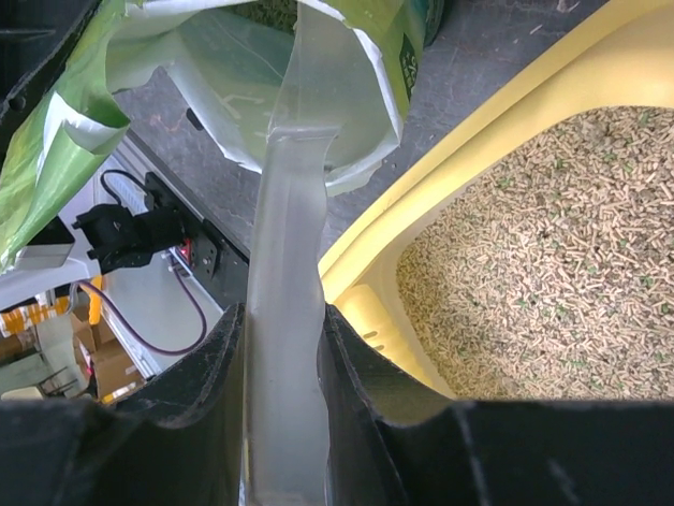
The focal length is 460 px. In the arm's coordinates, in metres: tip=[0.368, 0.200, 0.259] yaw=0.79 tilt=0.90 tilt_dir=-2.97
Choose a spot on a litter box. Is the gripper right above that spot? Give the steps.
Litter box: pixel (655, 53)
Where the gripper would land: (543, 182)
Error right in the picture ~ 0.065 m
Error up in the picture ~ 0.076 m
Picture right, in the arm's axes = (cos(yaw), sin(yaw)) = (cos(0.79), sin(0.79)) = (0.704, 0.710)
Picture up, in the arm's axes = (-sin(yaw), cos(yaw)) = (-0.710, 0.704)
Move = error right * picture right + error up * picture up = 0.065 * (0.704, 0.710) + 0.076 * (-0.710, 0.704) = (-0.008, 0.100) m
Goal = tip + move = (0.368, 0.200) + (-0.008, 0.100) = (0.360, 0.300) m
Length of the move = sqrt((-0.008)**2 + 0.100**2) = 0.100 m
Lined up (within 0.02 m)? 0.100 >= 0.02, so no
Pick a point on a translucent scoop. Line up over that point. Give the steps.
Translucent scoop: pixel (325, 77)
Where the gripper would land: (543, 182)
Error right in the picture ~ -0.021 m
Error up in the picture ~ 0.069 m
Picture right, in the arm's axes = (cos(yaw), sin(yaw)) = (cos(0.79), sin(0.79)) = (0.704, 0.710)
Picture up, in the arm's axes = (-sin(yaw), cos(yaw)) = (-0.710, 0.704)
Move = error right * picture right + error up * picture up = -0.021 * (0.704, 0.710) + 0.069 * (-0.710, 0.704) = (-0.064, 0.034) m
Goal = tip + move = (0.368, 0.200) + (-0.064, 0.034) = (0.304, 0.234) m
Length of the move = sqrt((-0.064)**2 + 0.034**2) = 0.072 m
Lined up already (within 0.02 m)? 0.072 >= 0.02, so no
